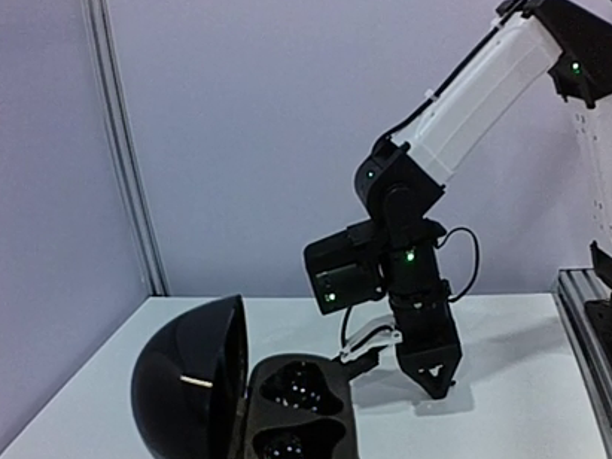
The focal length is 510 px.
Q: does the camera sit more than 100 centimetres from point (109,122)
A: no
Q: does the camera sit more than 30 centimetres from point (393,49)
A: yes
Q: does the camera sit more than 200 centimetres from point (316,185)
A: no
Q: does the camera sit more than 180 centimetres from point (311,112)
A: no
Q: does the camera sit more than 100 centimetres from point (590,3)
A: no
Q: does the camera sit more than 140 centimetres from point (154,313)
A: no
